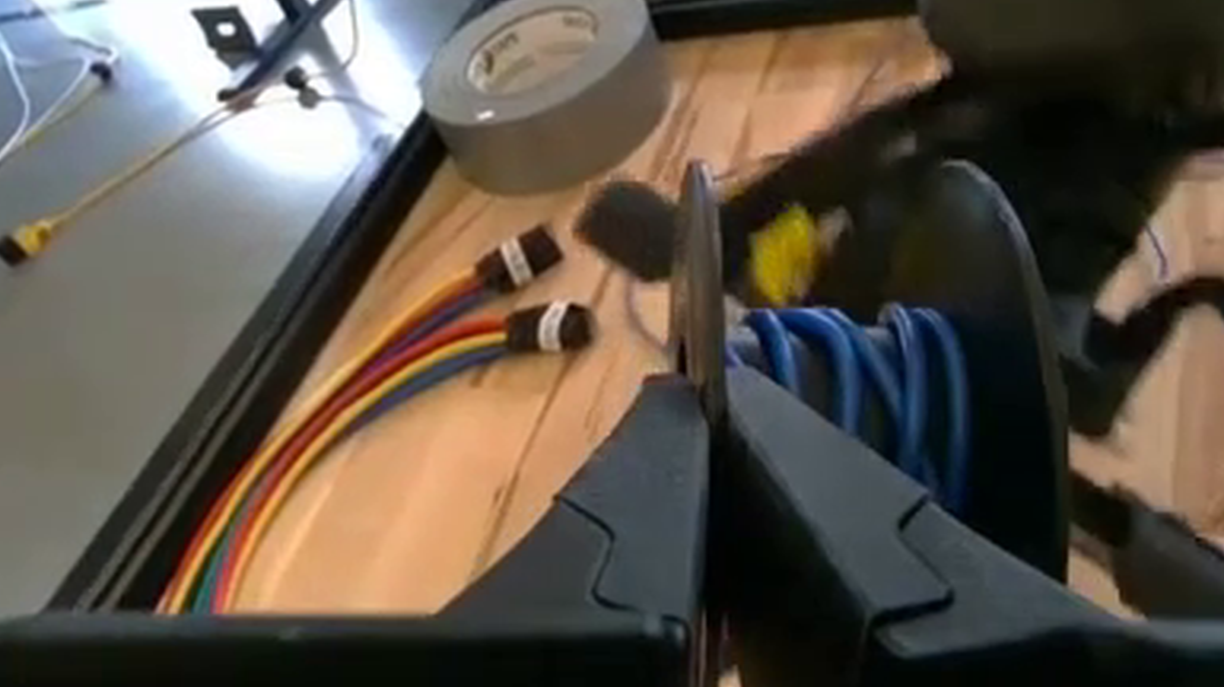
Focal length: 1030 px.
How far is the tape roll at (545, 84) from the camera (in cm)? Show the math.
True span ≈ 12.6 cm
Opposite edges: (445, 141), (652, 37)
Span in the image = √((652 - 445)² + (141 - 37)²) = 232 px
Depth = focal length × true span / span in the image = 1030 × 12.6 / 232 = 55.9 cm
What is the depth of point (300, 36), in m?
3.02
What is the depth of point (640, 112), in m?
0.56
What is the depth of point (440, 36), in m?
2.73
